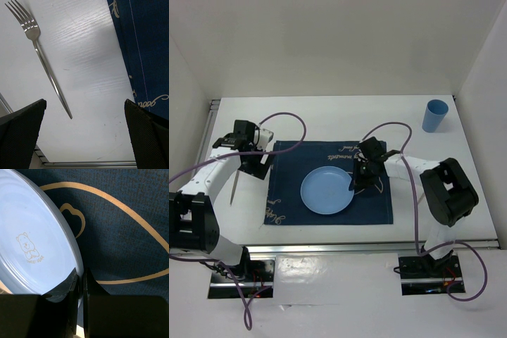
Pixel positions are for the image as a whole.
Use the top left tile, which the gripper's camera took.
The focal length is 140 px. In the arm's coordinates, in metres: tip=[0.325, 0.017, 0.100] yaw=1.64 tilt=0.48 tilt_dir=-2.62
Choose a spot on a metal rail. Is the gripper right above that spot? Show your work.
Metal rail: at (89, 163)
Where the gripper would land: (98, 72)
Gap right in the image ~ -0.016 m
Gap up in the image ~ -0.256 m
Image right, in the arm's axes = (cos(yaw), sin(yaw)) = (cos(1.64), sin(1.64)) = (-0.069, 0.998)
Image up, in the arm's axes = (-sin(yaw), cos(yaw)) = (-0.998, -0.069)
Move = gap right * image right + gap up * image up = -0.016 * (-0.069, 0.998) + (-0.256) * (-0.998, -0.069) = (0.257, 0.002) m
Target = tip + move = (0.325, 0.017) + (0.257, 0.002) = (0.582, 0.019) m
Distance to move = sqrt(0.257**2 + 0.002**2) = 0.257 m
Lined up (within 0.02 m)? 0.257 >= 0.02, so no
